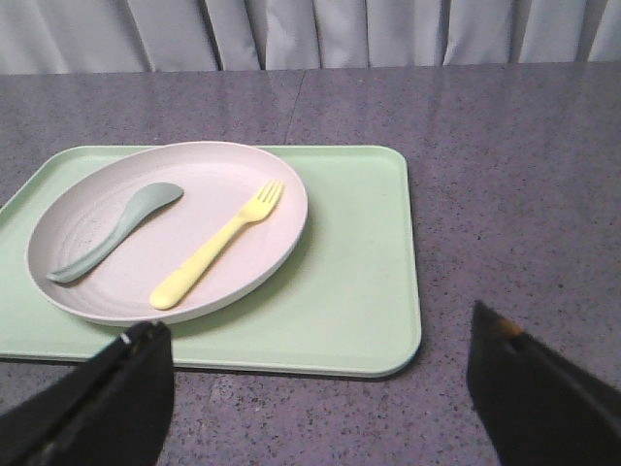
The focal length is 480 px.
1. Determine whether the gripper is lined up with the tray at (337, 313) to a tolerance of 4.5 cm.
No.
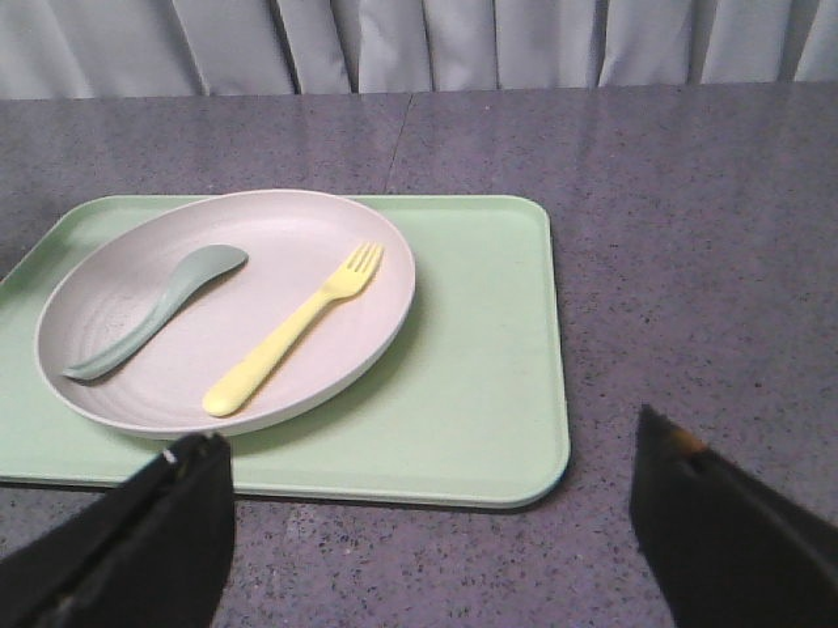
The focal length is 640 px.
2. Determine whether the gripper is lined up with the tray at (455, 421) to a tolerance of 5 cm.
No.
